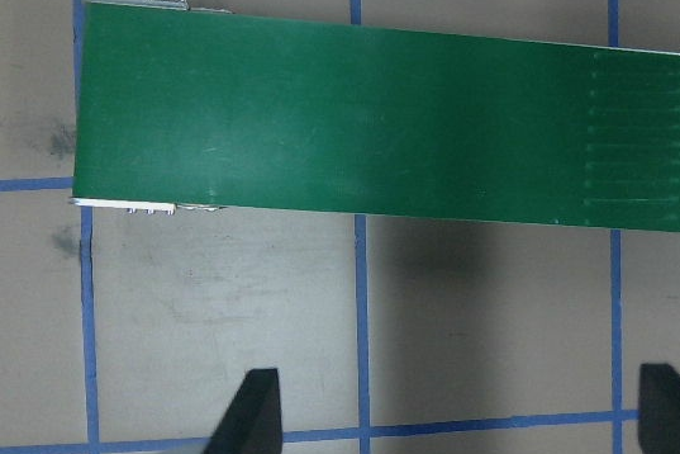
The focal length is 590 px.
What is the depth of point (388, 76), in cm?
46.9
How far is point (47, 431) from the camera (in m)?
0.518
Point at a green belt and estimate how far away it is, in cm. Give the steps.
Position in the image: (220, 109)
Endpoints: (441, 217), (452, 36)
Size in pixels = sqrt((452 - 441)^2 + (217 - 36)^2) = 181 px
Actual size: about 14.6 cm
Distance = focal length * actual size / size in pixels = 590 * 14.6 / 181 = 47.6 cm
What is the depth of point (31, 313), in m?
0.515
